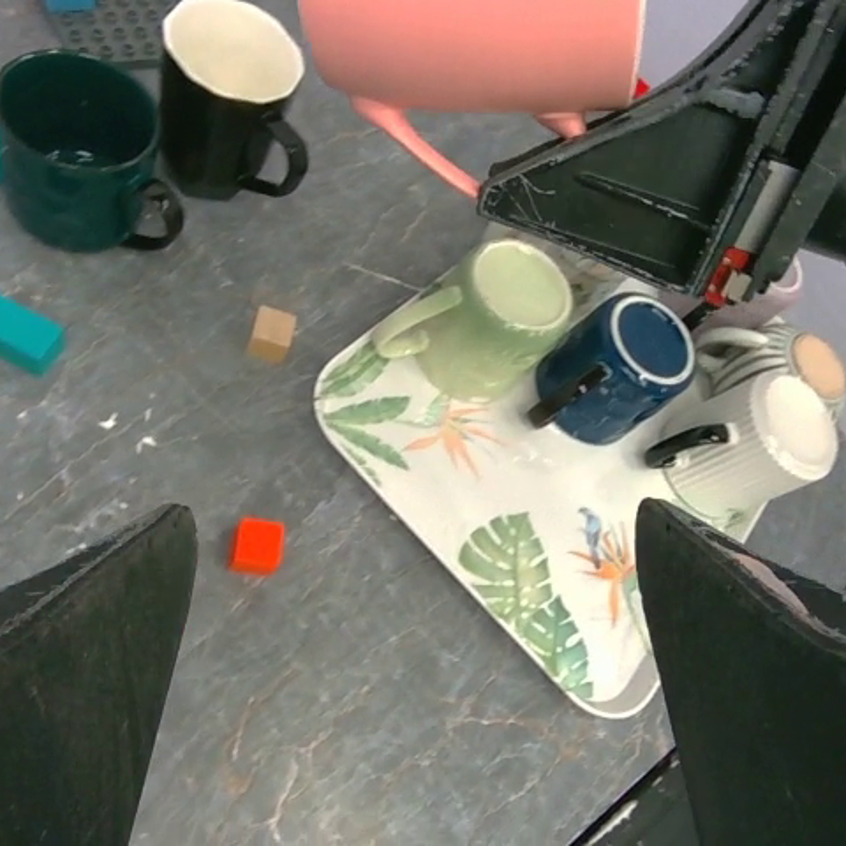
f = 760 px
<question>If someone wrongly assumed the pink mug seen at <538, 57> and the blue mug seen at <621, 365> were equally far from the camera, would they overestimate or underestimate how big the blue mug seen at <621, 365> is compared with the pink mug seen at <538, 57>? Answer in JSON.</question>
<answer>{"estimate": "underestimate"}</answer>
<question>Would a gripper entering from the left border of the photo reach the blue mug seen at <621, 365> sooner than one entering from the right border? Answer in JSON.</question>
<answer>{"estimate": "no"}</answer>
